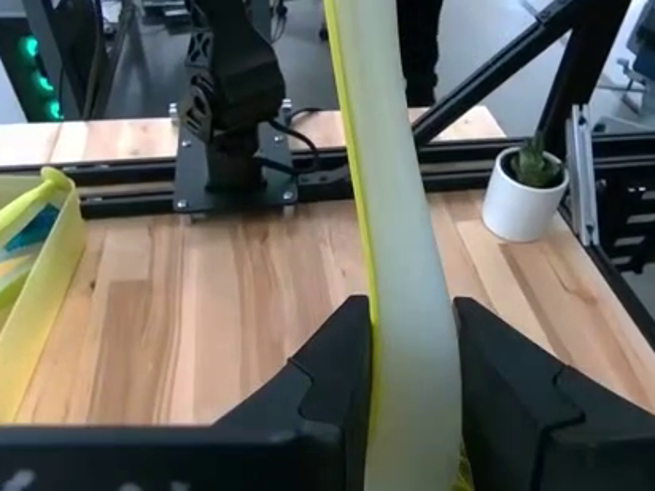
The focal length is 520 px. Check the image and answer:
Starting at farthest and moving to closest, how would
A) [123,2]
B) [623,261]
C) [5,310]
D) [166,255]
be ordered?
[123,2] → [623,261] → [166,255] → [5,310]

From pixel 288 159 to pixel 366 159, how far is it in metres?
0.494

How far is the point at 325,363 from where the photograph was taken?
0.247 feet

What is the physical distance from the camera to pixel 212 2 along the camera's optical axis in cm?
43.2

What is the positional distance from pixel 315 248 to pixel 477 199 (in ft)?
0.676

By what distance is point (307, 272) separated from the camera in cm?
50.7

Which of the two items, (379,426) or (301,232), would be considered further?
(301,232)

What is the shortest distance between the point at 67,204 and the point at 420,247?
0.456 meters

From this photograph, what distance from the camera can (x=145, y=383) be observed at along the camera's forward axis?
1.384 feet

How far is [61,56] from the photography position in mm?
1533

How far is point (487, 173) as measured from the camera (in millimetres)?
593

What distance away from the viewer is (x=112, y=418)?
0.400 metres

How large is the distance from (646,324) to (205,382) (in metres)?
0.405

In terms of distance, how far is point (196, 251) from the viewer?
52.2 cm

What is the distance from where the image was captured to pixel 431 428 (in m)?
0.081

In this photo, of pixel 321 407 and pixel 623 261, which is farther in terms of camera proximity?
pixel 623 261

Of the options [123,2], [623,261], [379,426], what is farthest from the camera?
[123,2]

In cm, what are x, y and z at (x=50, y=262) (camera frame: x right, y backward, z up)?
(-23.0, -44.9, -1.4)

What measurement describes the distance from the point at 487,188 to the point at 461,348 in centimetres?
49.1

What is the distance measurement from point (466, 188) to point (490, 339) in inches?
21.34

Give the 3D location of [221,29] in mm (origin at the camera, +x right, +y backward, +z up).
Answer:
(-89, -442, 184)

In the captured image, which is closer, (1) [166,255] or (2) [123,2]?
(1) [166,255]

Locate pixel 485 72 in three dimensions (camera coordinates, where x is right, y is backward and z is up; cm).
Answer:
(16.0, -50.4, 17.5)
